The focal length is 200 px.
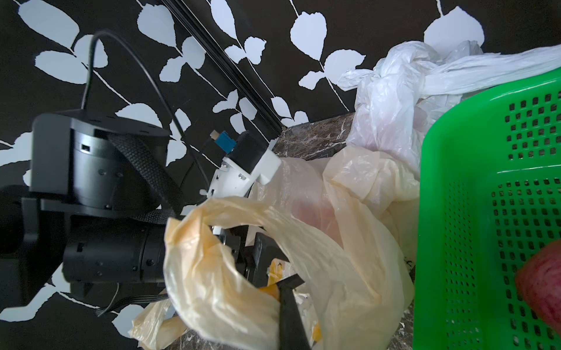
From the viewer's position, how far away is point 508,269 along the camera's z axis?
7.61 inches

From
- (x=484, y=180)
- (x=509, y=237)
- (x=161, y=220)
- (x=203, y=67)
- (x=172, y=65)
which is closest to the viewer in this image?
(x=161, y=220)

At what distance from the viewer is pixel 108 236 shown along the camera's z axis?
149 mm

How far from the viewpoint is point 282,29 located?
48.8 centimetres

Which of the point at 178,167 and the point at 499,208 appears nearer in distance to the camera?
the point at 499,208

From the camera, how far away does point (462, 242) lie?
0.20 meters

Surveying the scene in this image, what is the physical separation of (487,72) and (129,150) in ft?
1.10

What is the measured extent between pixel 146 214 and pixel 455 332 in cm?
26.4

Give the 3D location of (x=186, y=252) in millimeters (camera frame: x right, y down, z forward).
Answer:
(-41, 32, 85)

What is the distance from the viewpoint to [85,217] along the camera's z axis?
5.88 inches

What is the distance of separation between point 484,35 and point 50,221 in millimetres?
585

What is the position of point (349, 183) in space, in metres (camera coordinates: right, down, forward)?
(0.088, 0.010, 0.253)

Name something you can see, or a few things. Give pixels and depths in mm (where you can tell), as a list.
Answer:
- red apple [540, 291]
- white knotted bag [394, 91]: 269 mm

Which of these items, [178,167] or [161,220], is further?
[178,167]

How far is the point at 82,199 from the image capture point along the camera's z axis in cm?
13.1

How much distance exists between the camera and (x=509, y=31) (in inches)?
12.30

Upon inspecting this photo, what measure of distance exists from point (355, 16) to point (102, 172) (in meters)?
0.47

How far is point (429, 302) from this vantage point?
0.15 meters
